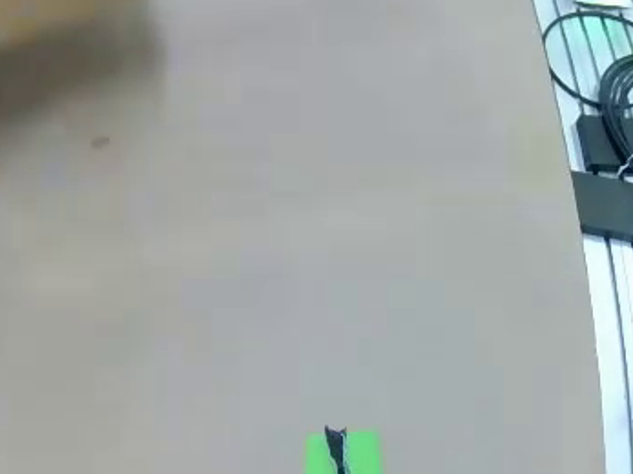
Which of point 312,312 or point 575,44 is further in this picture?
point 575,44

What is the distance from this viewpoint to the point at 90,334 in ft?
1.402

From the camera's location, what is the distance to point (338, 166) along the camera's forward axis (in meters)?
0.477

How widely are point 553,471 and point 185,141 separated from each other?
0.350m

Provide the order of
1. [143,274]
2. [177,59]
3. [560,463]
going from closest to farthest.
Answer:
[560,463]
[143,274]
[177,59]

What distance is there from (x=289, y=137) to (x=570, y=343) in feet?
0.819

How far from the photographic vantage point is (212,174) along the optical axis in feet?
1.559

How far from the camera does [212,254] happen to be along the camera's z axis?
45.0 cm

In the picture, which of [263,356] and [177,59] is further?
[177,59]

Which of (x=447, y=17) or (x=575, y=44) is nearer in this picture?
(x=447, y=17)

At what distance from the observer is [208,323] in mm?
431

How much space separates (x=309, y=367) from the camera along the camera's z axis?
1.375ft

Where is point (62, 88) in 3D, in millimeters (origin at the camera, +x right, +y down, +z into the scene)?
(-208, -126, 511)

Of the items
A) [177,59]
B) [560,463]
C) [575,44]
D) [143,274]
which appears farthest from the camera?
[575,44]

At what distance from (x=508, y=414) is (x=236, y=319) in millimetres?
189

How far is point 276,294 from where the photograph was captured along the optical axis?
0.439m

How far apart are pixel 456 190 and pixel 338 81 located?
0.127 m

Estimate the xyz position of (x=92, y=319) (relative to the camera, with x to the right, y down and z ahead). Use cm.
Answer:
(-15.3, 5.5, 43.2)

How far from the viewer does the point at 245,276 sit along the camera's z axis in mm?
444

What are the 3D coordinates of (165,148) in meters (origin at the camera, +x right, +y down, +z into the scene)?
(-0.113, -0.067, 0.485)

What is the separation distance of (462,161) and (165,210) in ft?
0.720

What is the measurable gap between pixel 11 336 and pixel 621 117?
620 mm

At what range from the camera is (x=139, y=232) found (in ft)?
1.501
